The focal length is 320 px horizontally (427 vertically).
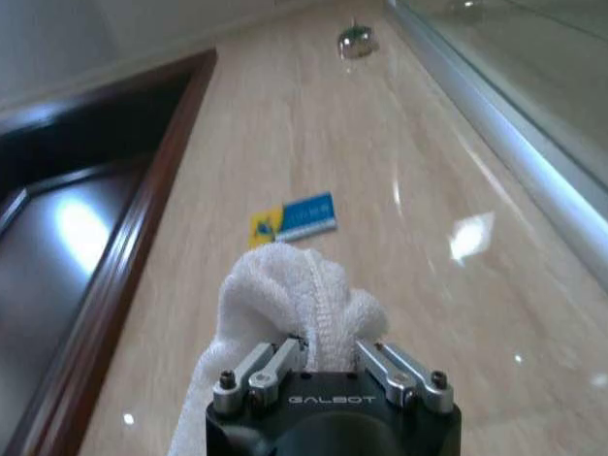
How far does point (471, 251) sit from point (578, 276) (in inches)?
3.82

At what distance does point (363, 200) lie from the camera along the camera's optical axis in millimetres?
459

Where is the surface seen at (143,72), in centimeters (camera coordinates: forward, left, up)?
(104.2, 53.3, 38.6)

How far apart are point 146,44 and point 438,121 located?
44.32 inches

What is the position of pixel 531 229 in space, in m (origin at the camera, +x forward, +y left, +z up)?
(0.360, -0.264, -0.001)

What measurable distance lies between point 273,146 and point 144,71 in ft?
2.265

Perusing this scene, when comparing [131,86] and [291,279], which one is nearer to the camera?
[291,279]

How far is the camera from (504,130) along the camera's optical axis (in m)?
0.440

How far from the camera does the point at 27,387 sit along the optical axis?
1.701 ft

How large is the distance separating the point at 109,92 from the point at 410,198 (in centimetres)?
98.8

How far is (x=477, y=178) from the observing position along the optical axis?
43.2 cm

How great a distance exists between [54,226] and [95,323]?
60.3 centimetres

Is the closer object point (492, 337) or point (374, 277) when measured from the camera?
point (492, 337)

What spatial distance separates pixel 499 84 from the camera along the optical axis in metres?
0.471

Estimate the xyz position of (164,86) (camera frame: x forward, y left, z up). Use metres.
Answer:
(0.960, 0.426, 0.322)

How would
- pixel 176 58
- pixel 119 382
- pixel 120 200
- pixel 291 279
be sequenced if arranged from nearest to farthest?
pixel 291 279 < pixel 119 382 < pixel 120 200 < pixel 176 58

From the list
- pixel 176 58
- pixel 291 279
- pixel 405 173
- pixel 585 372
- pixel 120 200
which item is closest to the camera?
pixel 291 279

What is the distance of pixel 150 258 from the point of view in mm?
484

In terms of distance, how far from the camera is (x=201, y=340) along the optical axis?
1.220 ft

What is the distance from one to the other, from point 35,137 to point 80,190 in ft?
0.855

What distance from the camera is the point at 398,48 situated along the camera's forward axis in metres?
0.744

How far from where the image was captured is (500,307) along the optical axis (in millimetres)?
313
